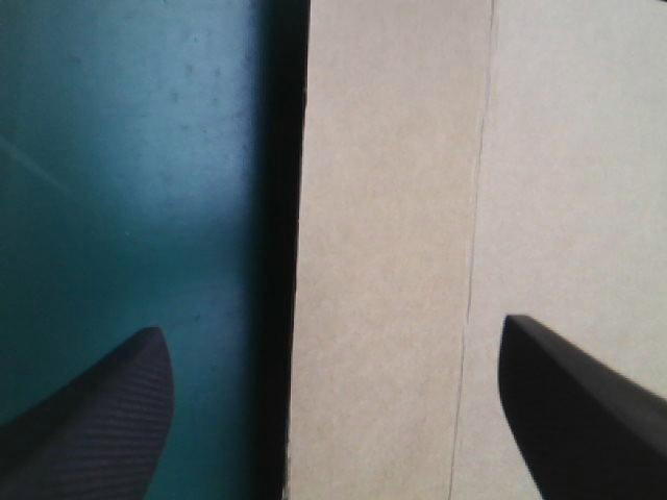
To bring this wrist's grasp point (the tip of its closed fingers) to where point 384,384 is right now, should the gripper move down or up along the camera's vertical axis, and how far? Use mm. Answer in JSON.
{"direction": "down", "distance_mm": 38}

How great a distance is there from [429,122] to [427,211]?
0.038 meters

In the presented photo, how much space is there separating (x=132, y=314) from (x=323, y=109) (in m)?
0.100

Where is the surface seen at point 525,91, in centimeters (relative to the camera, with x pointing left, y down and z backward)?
(-9.2, -6.3, -24.4)

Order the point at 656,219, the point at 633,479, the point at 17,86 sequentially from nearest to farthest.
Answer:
the point at 633,479 → the point at 17,86 → the point at 656,219

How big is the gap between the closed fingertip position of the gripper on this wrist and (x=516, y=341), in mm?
40

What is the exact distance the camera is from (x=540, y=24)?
0.243m

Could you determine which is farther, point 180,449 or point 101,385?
point 180,449

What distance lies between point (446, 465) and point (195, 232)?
0.163 m

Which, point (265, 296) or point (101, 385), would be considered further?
point (265, 296)

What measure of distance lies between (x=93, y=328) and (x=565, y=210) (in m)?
0.222

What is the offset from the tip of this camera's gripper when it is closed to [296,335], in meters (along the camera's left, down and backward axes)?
(0.014, 0.011, -0.077)

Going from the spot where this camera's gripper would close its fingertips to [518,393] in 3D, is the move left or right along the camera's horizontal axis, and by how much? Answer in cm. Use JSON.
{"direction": "right", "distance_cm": 3.8}

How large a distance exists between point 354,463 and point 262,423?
0.147 ft

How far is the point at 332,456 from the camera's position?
0.213m

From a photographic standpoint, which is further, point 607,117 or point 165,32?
point 607,117

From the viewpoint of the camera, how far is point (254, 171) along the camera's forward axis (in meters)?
0.194

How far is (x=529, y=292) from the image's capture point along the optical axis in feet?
0.851

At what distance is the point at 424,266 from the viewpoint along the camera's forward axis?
0.225m

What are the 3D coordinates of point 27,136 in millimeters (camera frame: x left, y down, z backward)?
(94, -27, -163)

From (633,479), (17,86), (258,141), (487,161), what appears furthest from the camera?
(487,161)

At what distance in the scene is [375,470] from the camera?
0.225 meters

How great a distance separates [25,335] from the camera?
168mm

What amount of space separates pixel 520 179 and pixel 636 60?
0.097 meters

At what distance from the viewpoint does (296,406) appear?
20.1cm

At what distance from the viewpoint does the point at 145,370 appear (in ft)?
0.340

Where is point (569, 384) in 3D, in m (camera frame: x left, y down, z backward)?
(-0.041, 0.028, -0.089)
